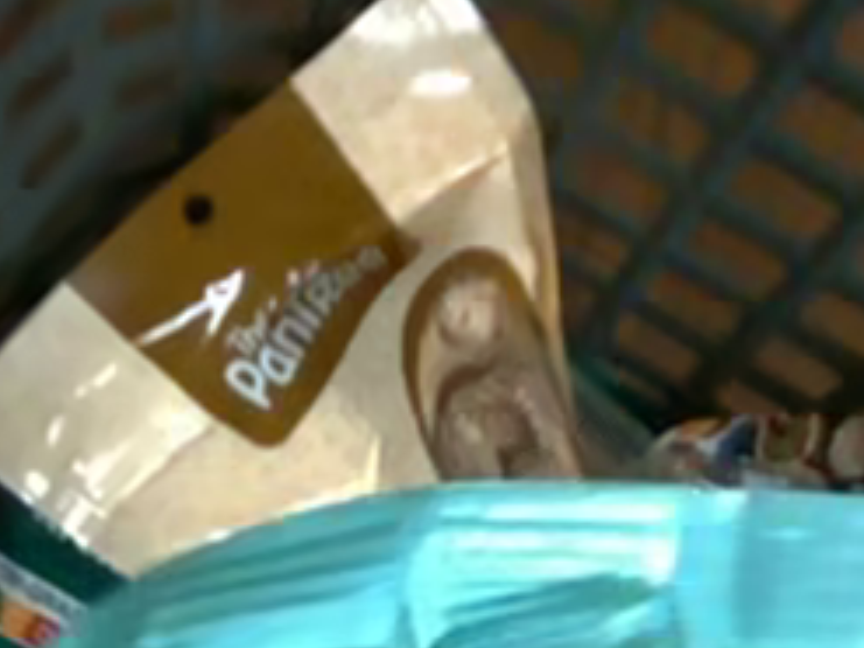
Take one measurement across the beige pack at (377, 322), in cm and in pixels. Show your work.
Physical span ≈ 14.1 cm
Opposite edges: (103, 559), (543, 180)
Span in the image = √((543 − 103)² + (559 − 180)²) = 581 px
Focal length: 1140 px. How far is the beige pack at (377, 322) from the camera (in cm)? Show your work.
Depth = focal length × physical span / span in the image = 1140 × 14.1 / 581 = 27.7 cm
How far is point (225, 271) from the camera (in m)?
0.273
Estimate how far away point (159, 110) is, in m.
0.298
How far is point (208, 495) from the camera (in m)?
0.273
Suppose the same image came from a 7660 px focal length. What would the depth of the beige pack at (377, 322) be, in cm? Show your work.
Depth = focal length × physical span / span in the image = 7660 × 14.1 / 581 = 185.9 cm
